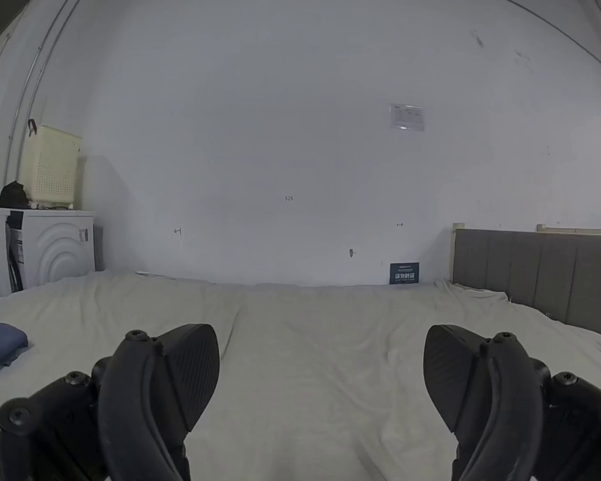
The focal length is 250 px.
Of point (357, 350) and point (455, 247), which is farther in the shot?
point (455, 247)

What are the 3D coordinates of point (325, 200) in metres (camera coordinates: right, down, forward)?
(0.132, -0.212, 1.310)

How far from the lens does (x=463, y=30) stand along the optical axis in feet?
3.828

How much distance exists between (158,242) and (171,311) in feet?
2.355

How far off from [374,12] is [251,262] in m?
1.853

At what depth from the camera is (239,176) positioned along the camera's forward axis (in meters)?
1.314

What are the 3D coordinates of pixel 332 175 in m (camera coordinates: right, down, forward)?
(0.171, -0.348, 1.299)

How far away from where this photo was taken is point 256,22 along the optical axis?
1227 millimetres

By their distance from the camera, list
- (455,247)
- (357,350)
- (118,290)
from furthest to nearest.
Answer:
(455,247)
(118,290)
(357,350)

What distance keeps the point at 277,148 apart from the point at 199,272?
81.4 cm

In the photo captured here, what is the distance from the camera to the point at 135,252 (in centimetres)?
136.8

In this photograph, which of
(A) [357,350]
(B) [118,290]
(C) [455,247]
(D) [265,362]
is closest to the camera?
(D) [265,362]

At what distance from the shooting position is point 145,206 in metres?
1.346

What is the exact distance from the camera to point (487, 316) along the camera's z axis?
0.662 m

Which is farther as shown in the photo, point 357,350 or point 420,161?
point 420,161

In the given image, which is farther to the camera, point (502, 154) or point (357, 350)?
point (502, 154)

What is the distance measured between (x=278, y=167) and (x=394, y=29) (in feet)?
4.153

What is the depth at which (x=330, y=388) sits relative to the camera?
461mm

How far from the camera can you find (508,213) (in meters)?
1.280

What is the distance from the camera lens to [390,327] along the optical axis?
0.725m

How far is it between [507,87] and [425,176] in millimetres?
1127

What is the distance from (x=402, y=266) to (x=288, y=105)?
1111 millimetres

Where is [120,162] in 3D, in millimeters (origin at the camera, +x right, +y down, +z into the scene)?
(-1200, -473, 1333)
